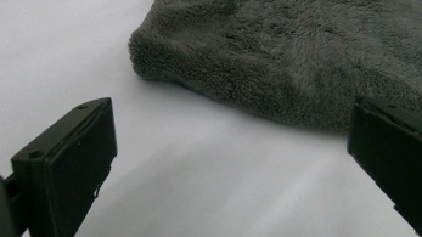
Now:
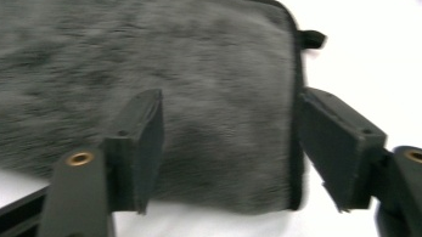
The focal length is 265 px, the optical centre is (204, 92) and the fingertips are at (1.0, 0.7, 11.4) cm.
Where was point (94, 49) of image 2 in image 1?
[267, 6]
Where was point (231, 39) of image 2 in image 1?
[384, 7]
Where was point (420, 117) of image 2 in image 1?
out of view
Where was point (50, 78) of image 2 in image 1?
[241, 26]
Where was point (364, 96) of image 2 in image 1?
out of view
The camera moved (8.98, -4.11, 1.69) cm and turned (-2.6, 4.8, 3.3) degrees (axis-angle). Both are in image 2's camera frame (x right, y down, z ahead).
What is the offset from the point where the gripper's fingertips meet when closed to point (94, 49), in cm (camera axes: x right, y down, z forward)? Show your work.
Match in image 1: (267, 6)
Lens distortion: small
Without the rotation = (267, 6) rotated by (2.6, -4.8, -3.3) degrees = (239, -9)
Shift in x = 239 - 94 = 145 px
Pixels from centre = 239 - 204 = 35 px
Depth = (focal length · move right - pixels from centre · move ahead) / shift = (265 · 8.98 - 35 · 1.69) / 145 = (2379.7 - 59.15) / 145 = 2320.55 / 145 = 16.0 cm
Right of the camera = (x - centre x) · depth / focal length = (94 - 204) · 16.0 / 265 = -6.6 cm
Down from the camera = (y - centre y) · depth / focal length = (49 - 92) · 16.0 / 265 = -2.6 cm
Offset = (right, down, depth) - fingertips = (-6.6, -2.6, 16.0) - (1.0, 0.7, 11.4) = (-7.6, -3.3, 4.6) cm
Between the fingers? no
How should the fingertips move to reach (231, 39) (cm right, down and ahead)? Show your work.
Match in image 1: (384, 7)
Lens distortion: small
Without the rotation = (384, 7) rotated by (2.6, -4.8, -3.3) degrees = (351, -11)
Shift in x = 351 - 231 = 120 px
Pixels from centre = 351 - 204 = 147 px
Depth = (focal length · move right - pixels from centre · move ahead) / shift = (265 · 8.98 - 147 · 1.69) / 120 = (2379.7 - 248.43) / 120 = 2131.27 / 120 = 17.8 cm
Right of the camera = (x - centre x) · depth / focal length = (231 - 204) · 17.8 / 265 = 1.8 cm
Down from the camera = (y - centre y) · depth / focal length = (39 - 92) · 17.8 / 265 = -3.6 cm
Offset = (right, down, depth) - fingertips = (1.8, -3.6, 17.8) - (1.0, 0.7, 11.4) = (0.8, -4.3, 6.4) cm
Between the fingers? no
